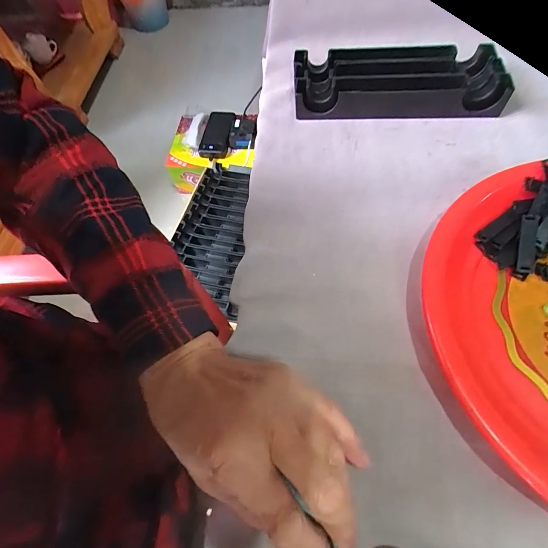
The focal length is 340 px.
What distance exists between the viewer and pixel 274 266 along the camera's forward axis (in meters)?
0.28

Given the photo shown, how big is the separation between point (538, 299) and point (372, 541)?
19.3 cm

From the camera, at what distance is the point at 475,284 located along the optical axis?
0.820ft

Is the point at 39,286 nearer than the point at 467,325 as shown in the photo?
No

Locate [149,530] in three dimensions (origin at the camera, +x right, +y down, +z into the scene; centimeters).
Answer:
(-8.6, 17.7, 23.6)

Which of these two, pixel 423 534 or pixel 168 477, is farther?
pixel 168 477

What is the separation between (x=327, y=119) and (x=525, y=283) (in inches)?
9.29

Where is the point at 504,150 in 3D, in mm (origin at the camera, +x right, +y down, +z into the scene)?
(212, -114, 313)

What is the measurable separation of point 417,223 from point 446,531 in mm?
210

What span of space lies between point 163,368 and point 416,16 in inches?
21.67

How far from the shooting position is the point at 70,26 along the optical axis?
4.528 ft

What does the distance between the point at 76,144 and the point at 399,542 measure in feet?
1.04

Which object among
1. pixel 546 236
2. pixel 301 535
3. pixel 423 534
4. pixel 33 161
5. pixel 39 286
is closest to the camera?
pixel 301 535

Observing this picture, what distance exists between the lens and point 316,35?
486 millimetres

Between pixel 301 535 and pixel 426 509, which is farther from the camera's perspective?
pixel 426 509

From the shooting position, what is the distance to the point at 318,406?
190 millimetres

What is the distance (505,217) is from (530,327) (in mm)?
86

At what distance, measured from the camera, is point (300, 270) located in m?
0.28

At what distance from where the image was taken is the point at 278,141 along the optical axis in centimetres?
35.8

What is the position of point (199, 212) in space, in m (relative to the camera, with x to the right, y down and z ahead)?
(-0.158, -0.129, 0.718)

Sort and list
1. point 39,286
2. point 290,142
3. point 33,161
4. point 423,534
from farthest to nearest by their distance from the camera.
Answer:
1. point 290,142
2. point 39,286
3. point 33,161
4. point 423,534

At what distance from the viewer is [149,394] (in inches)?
7.85

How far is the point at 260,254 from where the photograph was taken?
28.2cm
